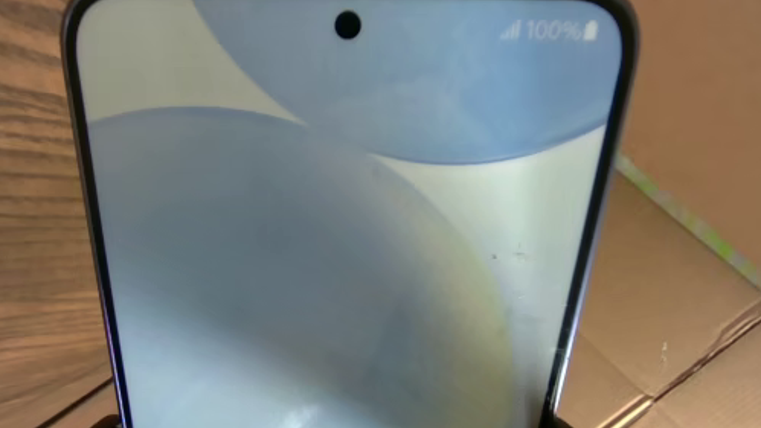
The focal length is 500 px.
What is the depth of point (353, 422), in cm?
8.0
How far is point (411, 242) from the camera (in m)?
0.069
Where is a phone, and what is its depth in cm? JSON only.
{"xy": [345, 148], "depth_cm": 6.4}
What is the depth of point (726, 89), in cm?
40.7
